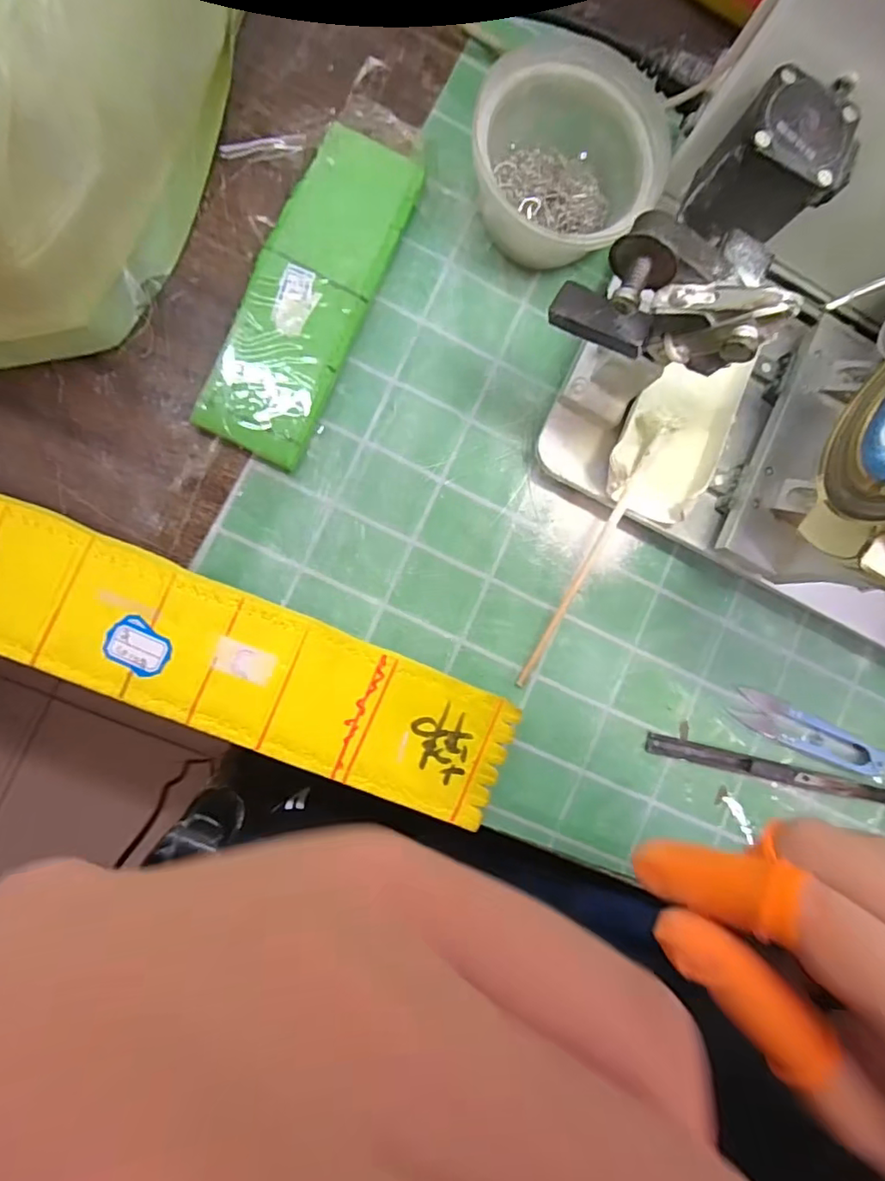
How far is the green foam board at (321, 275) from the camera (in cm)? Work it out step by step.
Opposite edges: (378, 142), (238, 448)
True size ~ 17.8 cm
Apparent size = sqrt((378 - 238)**2 + (448 - 142)**2) = 337 px
Focal length ~ 560 px
Depth = focal length * true size / apparent size = 560 * 17.8 / 337 = 29.6 cm
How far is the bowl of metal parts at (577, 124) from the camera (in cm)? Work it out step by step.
Opposite edges: (565, 34), (565, 266)
True size ~ 12.5 cm
Apparent size = 266 - 34 = 232 px
Depth = focal length * true size / apparent size = 560 * 12.5 / 232 = 30.2 cm
